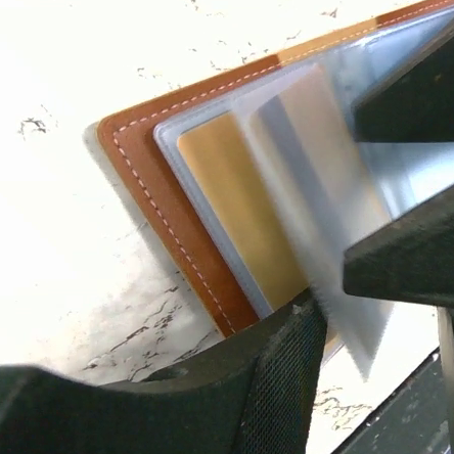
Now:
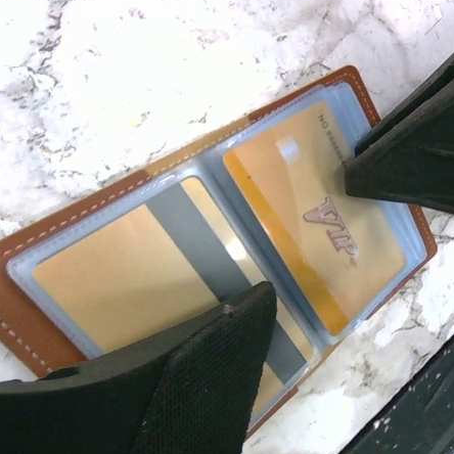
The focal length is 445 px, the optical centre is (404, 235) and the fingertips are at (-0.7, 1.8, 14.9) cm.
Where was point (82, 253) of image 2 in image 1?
[218, 131]
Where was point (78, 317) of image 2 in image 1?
[214, 197]
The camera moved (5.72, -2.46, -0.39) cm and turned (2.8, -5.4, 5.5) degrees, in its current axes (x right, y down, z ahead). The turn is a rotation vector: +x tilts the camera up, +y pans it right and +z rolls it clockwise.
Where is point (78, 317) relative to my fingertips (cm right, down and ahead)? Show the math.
Same point in image 1: (214, 197)
Lens distortion: small
Without the rotation = (214, 197) rotated by (-2.8, 5.4, -5.5) degrees = (260, 235)
Parallax in x = 260 - 78 = 182 px
Pixels from centre = 260 - 404 = -144 px
Depth = (focal length * move right - pixels from centre * move ahead) / parallax = (445 * 5.72 - (-144) * (-0.39)) / 182 = (2545.4 - 56.16) / 182 = 2489.24 / 182 = 13.7 cm
Right of the camera ≈ -10.2 cm
Down from the camera ≈ 2.6 cm
From the fingertips = (right, down, depth) - fingertips = (-10.2, 2.6, 13.7) - (-0.7, 1.8, 14.9) = (-9.5, 0.8, -1.2) cm
Between the fingers? no
